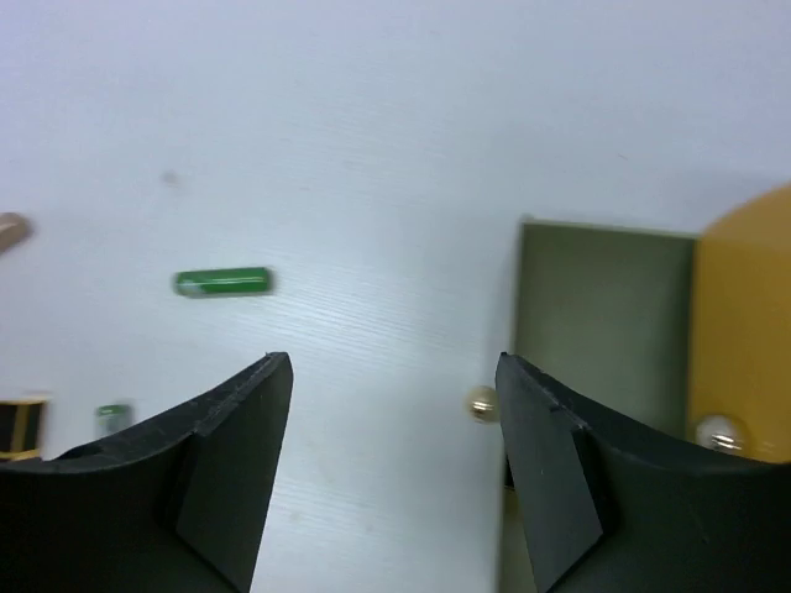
With respect to the gripper, is the orange-fronted drawer @ (607, 309) located on the left or on the right? Reply in plain English. The answer is right.
